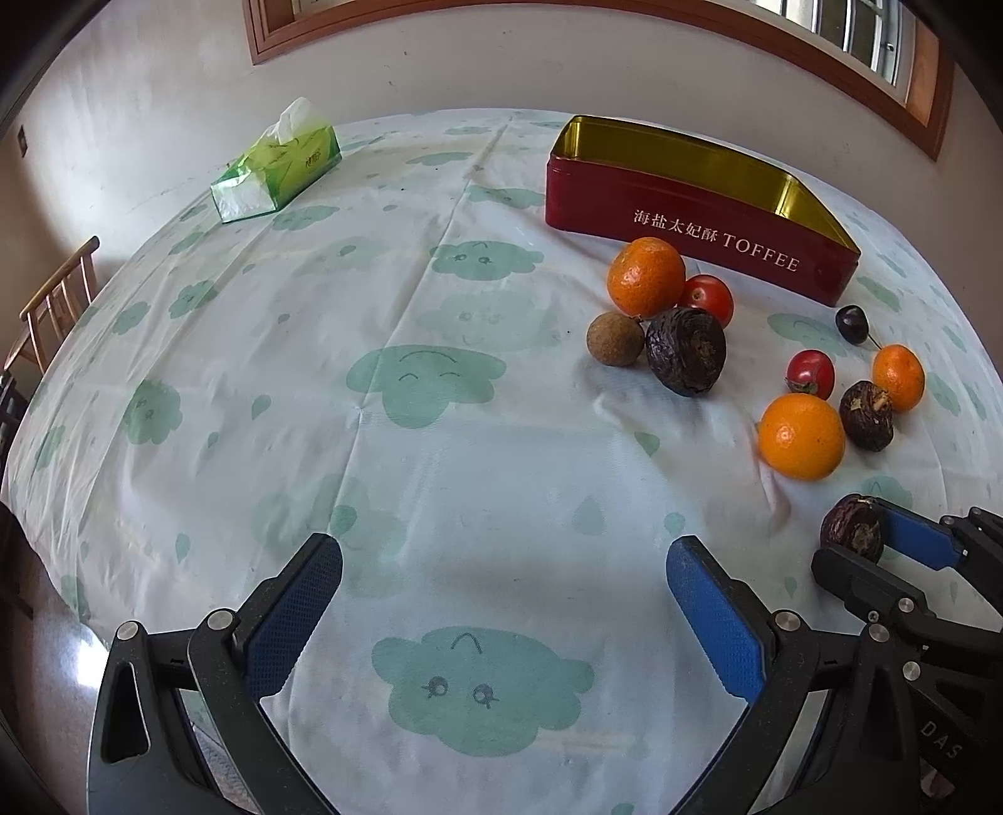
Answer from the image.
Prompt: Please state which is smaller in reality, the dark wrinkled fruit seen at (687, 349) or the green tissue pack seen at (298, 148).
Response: The dark wrinkled fruit.

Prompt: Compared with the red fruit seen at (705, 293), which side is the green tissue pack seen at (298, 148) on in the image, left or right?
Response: Left.

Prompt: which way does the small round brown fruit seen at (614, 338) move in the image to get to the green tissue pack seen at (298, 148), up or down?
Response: Up.

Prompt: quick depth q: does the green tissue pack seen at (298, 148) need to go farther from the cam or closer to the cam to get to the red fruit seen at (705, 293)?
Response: Closer.

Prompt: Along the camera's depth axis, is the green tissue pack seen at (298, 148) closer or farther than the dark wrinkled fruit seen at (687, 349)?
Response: Farther.

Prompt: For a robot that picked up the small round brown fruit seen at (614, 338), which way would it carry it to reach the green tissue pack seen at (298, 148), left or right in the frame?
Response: Left.

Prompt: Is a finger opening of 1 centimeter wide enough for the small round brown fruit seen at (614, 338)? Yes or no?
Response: No.

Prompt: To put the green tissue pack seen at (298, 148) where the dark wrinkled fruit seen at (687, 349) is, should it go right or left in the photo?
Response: Right.

